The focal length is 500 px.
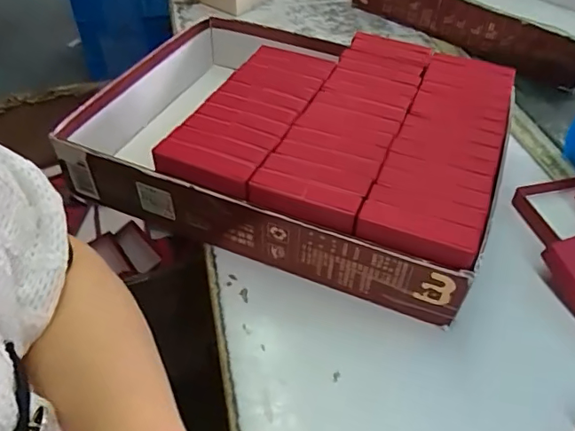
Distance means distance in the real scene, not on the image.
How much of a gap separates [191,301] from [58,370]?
1.664ft

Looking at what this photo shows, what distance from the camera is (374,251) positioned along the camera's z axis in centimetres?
39.3

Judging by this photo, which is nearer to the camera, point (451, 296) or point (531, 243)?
point (451, 296)

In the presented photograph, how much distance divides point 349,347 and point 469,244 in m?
0.128

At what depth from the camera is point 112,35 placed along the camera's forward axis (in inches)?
81.53

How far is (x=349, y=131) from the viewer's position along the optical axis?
462mm

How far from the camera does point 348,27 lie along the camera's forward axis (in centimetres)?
82.7

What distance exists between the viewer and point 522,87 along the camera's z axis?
691 mm

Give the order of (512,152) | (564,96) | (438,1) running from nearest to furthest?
(512,152) → (564,96) → (438,1)

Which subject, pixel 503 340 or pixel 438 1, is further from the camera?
pixel 438 1

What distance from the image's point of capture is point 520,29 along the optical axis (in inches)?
27.99

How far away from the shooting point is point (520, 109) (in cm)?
65.7

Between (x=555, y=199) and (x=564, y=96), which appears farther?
(x=564, y=96)

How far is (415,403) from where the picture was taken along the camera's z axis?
38.8 cm

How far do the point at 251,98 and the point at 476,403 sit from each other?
33.5 cm

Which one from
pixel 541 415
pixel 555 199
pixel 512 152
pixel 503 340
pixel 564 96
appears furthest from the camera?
pixel 564 96

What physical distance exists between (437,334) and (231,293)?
0.181 meters

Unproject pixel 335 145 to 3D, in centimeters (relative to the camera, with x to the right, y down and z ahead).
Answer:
(4.3, -6.2, 44.6)

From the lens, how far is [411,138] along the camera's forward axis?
45.4 cm

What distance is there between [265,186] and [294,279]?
3.99 inches

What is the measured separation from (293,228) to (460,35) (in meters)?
0.514

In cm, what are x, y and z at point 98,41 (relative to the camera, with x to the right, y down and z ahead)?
(-77.6, -71.9, 209.1)

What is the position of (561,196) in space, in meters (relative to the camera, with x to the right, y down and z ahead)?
(0.292, -0.020, 0.527)
